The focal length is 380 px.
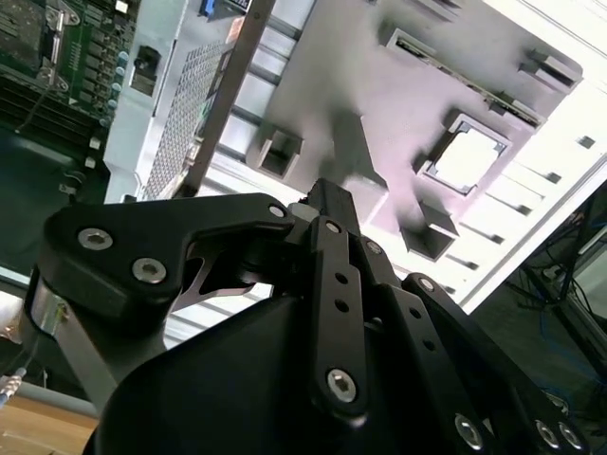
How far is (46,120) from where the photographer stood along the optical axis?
0.327 meters

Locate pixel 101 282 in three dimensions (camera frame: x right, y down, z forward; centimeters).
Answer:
(-3.7, 1.1, 6.9)

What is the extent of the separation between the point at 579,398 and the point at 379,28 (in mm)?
2159

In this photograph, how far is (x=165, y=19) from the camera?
0.149m

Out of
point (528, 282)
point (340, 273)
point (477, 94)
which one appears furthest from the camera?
point (528, 282)

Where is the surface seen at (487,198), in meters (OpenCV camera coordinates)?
(0.183, -0.026, 0.370)

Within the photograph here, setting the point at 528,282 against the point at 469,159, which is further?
the point at 528,282

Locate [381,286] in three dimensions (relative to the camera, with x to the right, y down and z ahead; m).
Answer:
(0.022, 0.018, 0.106)

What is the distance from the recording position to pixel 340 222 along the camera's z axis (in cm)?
13.6

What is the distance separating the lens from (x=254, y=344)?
0.074 metres

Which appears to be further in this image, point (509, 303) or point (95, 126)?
point (509, 303)

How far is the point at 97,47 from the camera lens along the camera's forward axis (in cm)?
29.1

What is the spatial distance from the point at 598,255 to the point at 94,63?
4.881ft

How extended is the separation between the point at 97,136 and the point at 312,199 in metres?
0.254

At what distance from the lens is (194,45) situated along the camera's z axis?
184mm

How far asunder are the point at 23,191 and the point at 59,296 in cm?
27.5

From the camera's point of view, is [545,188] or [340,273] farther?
[545,188]

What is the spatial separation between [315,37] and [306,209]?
0.213 meters

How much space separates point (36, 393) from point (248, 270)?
3.252 feet

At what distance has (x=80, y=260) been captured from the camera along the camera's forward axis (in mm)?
70

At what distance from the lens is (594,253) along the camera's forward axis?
3.996 feet

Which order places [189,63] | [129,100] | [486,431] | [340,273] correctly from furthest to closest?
[189,63]
[129,100]
[340,273]
[486,431]

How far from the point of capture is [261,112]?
0.336m
